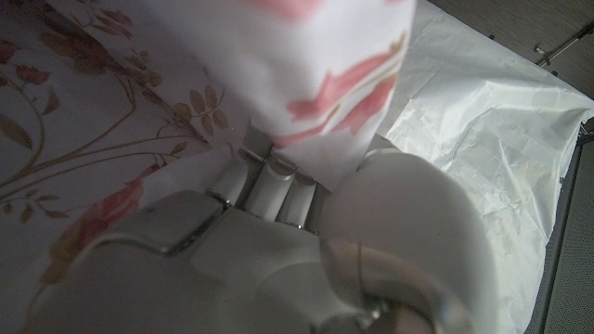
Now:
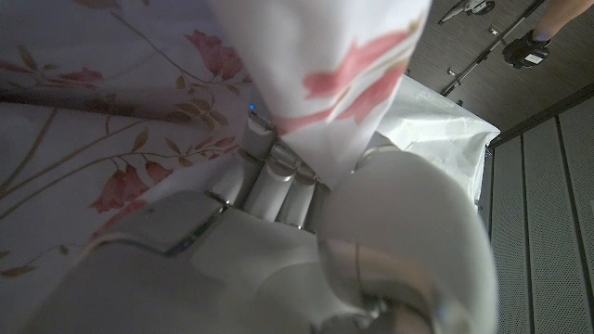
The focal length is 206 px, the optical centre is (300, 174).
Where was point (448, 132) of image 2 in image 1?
[535, 102]
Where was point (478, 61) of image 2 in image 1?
[579, 36]
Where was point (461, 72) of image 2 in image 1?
[553, 50]
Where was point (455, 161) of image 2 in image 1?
[540, 133]
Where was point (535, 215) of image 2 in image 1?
out of view
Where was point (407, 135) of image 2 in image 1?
[487, 100]
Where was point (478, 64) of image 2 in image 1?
[579, 39]
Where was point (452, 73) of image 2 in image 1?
[540, 51]
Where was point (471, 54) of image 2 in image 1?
[570, 27]
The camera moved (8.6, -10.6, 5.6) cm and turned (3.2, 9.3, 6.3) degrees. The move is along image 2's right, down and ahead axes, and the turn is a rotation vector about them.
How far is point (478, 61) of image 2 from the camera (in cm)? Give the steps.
Same point in image 1: (579, 36)
Lens distortion: small, but non-square pixels can throw off triangulation
Depth by eye ~ 141.3 cm
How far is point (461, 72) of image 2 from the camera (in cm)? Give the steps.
Same point in image 1: (553, 50)
Lens distortion: small, but non-square pixels can throw off triangulation
Depth by eye ~ 151.4 cm
